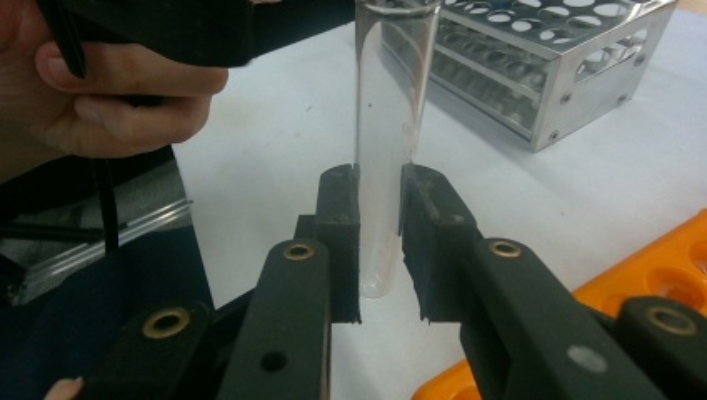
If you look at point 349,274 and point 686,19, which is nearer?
point 349,274

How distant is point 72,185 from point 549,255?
1.51 meters

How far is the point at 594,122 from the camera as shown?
0.27 m

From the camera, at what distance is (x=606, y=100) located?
10.34 inches

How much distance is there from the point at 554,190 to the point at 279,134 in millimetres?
224

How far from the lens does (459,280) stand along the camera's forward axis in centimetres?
8.0

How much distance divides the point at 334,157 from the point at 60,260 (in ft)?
4.26

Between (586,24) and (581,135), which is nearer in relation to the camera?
(586,24)

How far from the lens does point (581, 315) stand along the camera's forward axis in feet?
0.18

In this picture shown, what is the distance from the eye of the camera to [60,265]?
45.41 inches

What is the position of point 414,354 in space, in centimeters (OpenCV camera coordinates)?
(3.1, 7.7, 18.1)

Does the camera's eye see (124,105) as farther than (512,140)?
No

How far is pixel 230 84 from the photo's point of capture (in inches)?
15.96

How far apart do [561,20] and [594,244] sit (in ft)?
0.47

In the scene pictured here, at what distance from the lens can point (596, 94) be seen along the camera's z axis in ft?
0.82

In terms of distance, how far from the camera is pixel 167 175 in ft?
4.27

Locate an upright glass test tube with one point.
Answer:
(384,132)

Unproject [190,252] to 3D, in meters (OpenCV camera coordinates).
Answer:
(-0.141, 0.046, 0.314)
